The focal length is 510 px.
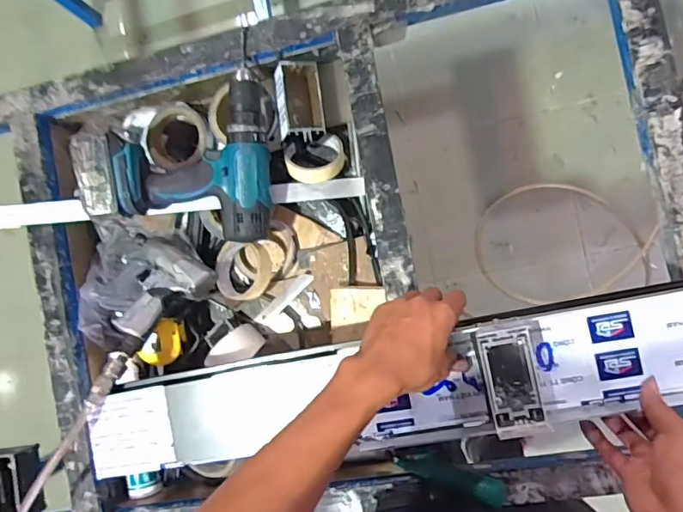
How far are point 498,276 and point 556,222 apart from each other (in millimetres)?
205

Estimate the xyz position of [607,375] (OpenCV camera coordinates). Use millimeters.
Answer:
(283, 127, 538)

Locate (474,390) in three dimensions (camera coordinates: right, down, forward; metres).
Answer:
(0.148, 0.150, 0.564)

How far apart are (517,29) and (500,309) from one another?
0.755 m

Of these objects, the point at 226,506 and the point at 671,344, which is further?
the point at 671,344

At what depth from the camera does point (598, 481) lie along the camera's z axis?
584 mm

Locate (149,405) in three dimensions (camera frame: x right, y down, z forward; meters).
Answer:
(-0.233, 0.180, 0.613)

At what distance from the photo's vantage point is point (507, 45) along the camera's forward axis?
1.365 m

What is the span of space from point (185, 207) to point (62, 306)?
224mm

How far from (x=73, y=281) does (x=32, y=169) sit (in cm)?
17.4

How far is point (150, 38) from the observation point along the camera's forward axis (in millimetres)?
1647

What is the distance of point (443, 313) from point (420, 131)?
999 millimetres

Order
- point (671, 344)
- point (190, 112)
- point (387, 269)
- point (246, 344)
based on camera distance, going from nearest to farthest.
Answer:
point (671, 344) → point (387, 269) → point (246, 344) → point (190, 112)

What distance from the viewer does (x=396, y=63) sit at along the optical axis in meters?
1.410

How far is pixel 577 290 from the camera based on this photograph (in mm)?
1318

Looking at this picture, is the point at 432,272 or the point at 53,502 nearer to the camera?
the point at 53,502

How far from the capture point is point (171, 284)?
0.711m

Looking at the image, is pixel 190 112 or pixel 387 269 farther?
pixel 190 112

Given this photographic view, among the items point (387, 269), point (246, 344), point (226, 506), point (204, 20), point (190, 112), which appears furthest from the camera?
point (204, 20)

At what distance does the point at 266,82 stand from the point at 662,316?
0.579 m

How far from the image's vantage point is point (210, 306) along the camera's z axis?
0.782 meters

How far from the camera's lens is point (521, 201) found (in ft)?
4.505

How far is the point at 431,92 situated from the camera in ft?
4.577
